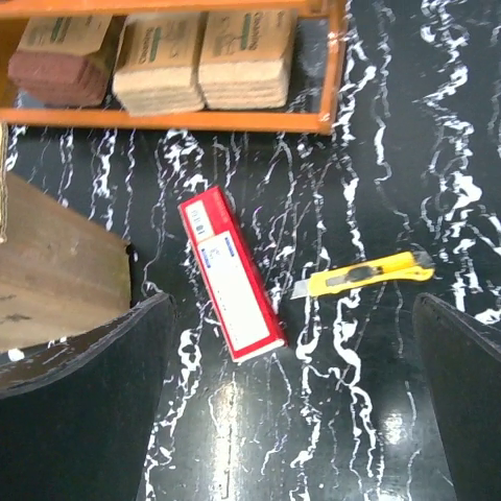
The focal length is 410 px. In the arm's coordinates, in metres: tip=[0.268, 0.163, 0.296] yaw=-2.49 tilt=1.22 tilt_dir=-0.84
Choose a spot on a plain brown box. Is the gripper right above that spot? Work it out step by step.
Plain brown box: pixel (49, 279)
Where the gripper would land: (358, 367)
Gap right in the image: about -0.250 m
Gap up in the image: about 0.068 m
Image right, in the arm's axes = (cos(yaw), sin(yaw)) = (cos(-2.49), sin(-2.49)) = (-0.795, -0.606)
Image up, in the arm's axes = (-sin(yaw), cos(yaw)) = (0.606, -0.795)
Move = gap right * image right + gap up * image up = -0.250 * (-0.795, -0.606) + 0.068 * (0.606, -0.795) = (0.240, 0.097) m
Goal = tip + move = (0.268, 0.163) + (0.240, 0.097) = (0.508, 0.260) m
Distance to move = sqrt(0.240^2 + 0.097^2) = 0.259 m
Lined up (within 0.02 m)? 0.259 >= 0.02, so no
